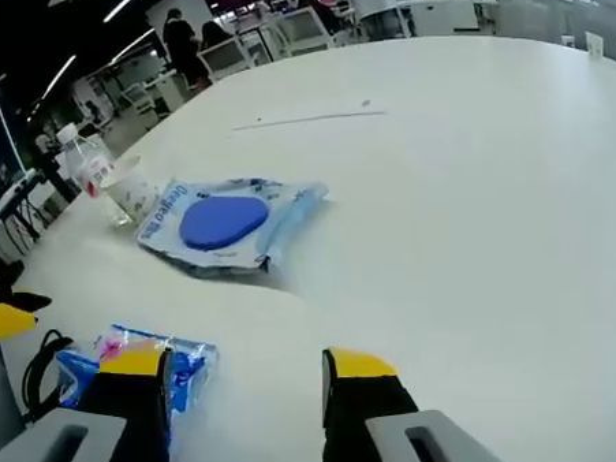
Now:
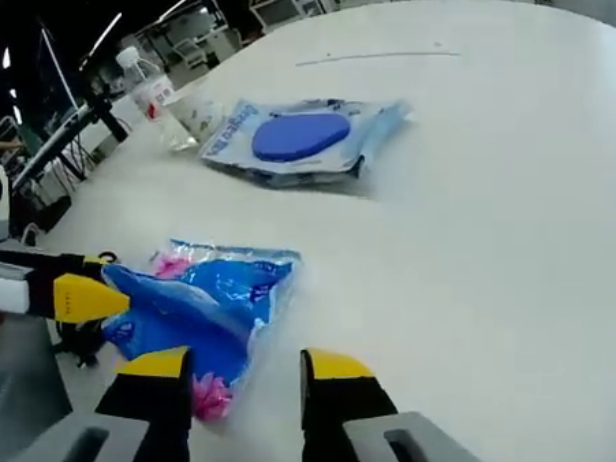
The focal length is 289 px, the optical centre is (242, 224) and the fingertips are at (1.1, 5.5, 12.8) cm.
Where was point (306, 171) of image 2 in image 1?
[223, 265]
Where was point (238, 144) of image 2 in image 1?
[168, 227]
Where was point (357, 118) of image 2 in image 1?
[275, 202]
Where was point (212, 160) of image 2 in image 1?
[145, 244]
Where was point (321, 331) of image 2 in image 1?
[236, 413]
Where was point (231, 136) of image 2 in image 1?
[163, 217]
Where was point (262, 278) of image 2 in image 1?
[184, 366]
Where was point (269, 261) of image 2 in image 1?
[188, 353]
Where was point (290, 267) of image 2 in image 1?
[203, 360]
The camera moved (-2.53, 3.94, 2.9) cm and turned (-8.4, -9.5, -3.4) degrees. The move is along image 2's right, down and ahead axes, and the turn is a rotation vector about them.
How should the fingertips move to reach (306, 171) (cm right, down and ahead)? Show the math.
Match in image 1: (223, 265)
Lens distortion: small
With the camera's turn undone = (223, 265) rotated by (8.4, 9.5, 3.4) degrees = (270, 223)
Parallax in y = 223 - 171 = 52 px
Pixels from centre = 223 - 224 = -1 px
Depth = (focal length · move down - pixels from centre · move ahead) / parallax = (289 · 3.94 - (-1) · 2.9) / 52 = (1138.66 - (-2.9)) / 52 = 1141.56 / 52 = 22.0 cm
Right of the camera ≈ 5.0 cm
Down from the camera ≈ -4.2 cm
Offset = (right, down, depth) - fingertips = (5.0, -4.2, 22.0) - (1.1, 5.5, 12.8) = (3.9, -9.7, 9.2) cm
Between the fingers? no
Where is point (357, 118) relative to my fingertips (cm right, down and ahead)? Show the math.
Match in image 1: (275, 202)
Lens distortion: too large to triangulate
Depth ≈ 24.0 cm
Right of the camera ≈ 10.6 cm
Down from the camera ≈ -9.9 cm
Offset = (right, down, depth) - fingertips = (10.6, -9.9, 24.0) - (1.1, 5.5, 12.8) = (9.5, -15.4, 11.2) cm
Between the fingers? no
